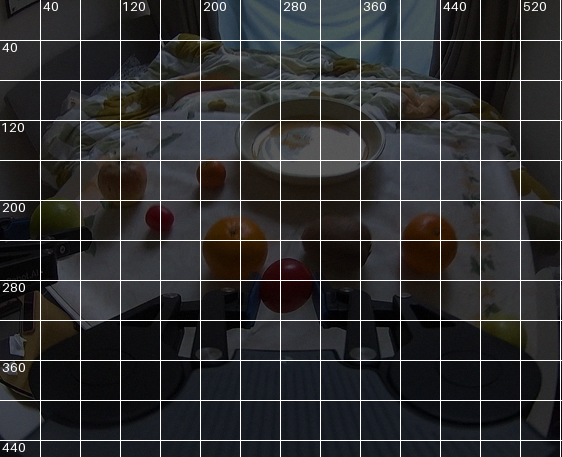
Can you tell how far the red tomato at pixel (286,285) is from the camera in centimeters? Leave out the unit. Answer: 12.6
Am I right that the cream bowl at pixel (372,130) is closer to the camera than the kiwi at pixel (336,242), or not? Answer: No
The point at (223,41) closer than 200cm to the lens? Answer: Yes
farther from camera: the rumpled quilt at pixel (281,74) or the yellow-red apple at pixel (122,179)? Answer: rumpled quilt
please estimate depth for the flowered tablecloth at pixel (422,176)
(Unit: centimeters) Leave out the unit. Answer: 30.6
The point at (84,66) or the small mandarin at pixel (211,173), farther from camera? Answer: point at (84,66)
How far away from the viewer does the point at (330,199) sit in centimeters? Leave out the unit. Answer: 28.8
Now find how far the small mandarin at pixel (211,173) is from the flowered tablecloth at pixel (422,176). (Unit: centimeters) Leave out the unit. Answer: 26.5
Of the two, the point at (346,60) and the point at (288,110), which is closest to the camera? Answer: point at (288,110)
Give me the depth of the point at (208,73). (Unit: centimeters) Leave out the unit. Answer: 86.2
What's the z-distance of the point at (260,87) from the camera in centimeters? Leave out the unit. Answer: 87.5
